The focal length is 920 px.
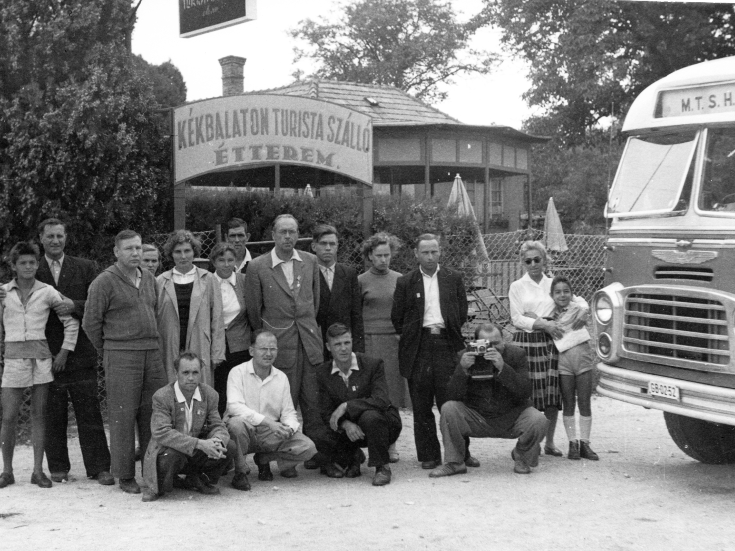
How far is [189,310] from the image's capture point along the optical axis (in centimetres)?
687

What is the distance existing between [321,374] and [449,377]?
1010 millimetres

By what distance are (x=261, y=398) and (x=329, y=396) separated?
0.52m

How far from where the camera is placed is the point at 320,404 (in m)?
6.91

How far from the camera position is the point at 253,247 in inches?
373

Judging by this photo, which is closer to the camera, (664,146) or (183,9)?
(664,146)

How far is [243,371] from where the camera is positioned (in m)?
6.68

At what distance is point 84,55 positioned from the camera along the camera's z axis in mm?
8315

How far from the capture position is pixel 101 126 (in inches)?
316

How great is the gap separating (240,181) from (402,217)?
7.03 metres

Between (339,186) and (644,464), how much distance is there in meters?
8.50

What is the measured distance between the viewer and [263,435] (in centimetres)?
656

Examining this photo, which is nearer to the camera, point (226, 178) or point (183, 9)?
point (183, 9)

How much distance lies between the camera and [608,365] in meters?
6.89

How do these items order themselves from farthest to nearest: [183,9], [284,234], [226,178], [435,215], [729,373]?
[226,178], [435,215], [183,9], [284,234], [729,373]

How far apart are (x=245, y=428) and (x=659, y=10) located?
19.2m

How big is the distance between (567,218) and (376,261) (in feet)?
68.7

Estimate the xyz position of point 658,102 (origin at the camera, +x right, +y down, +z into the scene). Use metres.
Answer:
(2.17, -1.29, 6.88)

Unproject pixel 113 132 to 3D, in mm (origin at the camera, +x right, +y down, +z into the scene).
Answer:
(-2230, -1256, 8103)

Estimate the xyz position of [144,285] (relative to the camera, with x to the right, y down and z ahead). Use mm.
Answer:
(-1591, 73, 6572)

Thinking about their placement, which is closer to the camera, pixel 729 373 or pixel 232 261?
pixel 729 373

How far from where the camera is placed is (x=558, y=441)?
26.2ft

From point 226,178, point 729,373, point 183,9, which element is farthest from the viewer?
point 226,178
